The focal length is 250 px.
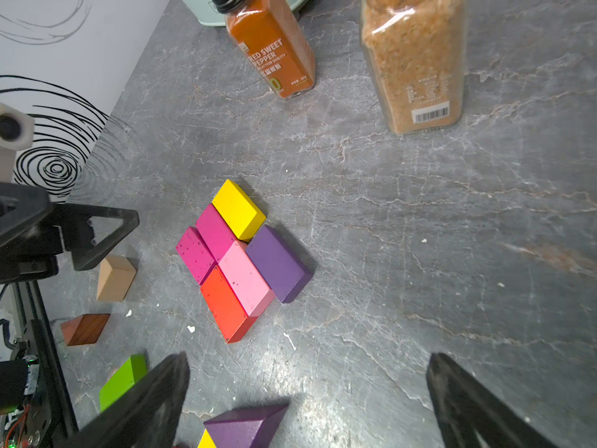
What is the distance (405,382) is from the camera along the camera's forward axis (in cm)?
15.3

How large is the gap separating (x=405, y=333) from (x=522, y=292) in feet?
0.222

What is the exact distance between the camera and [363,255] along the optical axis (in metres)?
0.186

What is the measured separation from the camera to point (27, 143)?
9.17 inches

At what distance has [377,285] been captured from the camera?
176 millimetres

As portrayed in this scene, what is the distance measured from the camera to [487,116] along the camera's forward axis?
16.6 centimetres

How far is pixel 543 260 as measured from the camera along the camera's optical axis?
134 millimetres

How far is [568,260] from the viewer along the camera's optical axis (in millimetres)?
128

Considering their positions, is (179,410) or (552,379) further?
(552,379)

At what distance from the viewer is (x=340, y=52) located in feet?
0.816

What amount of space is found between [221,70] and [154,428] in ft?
1.243

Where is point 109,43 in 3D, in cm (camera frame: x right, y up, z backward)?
(-38.9, 34.9, -53.2)

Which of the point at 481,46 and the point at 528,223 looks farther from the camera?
the point at 481,46

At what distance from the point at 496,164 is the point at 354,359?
0.499 ft

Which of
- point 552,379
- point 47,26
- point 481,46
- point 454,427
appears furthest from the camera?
point 47,26

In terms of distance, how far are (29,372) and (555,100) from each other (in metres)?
0.633

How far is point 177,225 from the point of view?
1.024 feet

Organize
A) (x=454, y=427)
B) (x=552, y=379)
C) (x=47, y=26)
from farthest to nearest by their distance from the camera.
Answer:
1. (x=47, y=26)
2. (x=552, y=379)
3. (x=454, y=427)

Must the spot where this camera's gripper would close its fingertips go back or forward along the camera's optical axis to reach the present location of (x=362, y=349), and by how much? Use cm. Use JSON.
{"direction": "forward", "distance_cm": 7.5}

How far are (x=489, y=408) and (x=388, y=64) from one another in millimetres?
148

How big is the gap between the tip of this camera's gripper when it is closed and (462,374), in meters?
0.051

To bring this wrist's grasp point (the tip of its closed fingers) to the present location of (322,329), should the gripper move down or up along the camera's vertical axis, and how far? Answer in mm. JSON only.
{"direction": "down", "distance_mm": 23}

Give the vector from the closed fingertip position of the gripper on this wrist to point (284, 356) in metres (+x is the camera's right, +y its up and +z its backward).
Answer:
(-0.015, -0.047, -0.102)

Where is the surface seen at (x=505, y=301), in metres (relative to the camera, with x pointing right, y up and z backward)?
(0.118, -0.041, -0.138)

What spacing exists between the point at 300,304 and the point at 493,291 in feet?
0.425

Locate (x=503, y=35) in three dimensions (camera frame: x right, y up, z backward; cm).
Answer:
(14.8, 12.6, -17.3)

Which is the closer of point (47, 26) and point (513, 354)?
point (513, 354)
